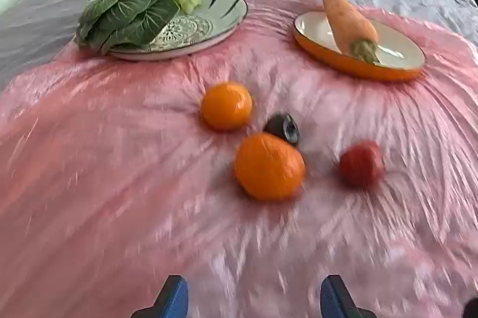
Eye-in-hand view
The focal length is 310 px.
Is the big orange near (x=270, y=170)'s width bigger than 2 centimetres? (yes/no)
Yes
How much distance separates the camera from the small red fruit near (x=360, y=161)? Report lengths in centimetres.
The depth is 19.5 centimetres.
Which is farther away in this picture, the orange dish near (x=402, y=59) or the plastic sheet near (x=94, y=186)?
The orange dish.
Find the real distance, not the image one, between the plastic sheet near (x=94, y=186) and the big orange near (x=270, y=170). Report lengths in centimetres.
~10.9 centimetres
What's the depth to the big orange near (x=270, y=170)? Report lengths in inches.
I'd say 7.1 inches.
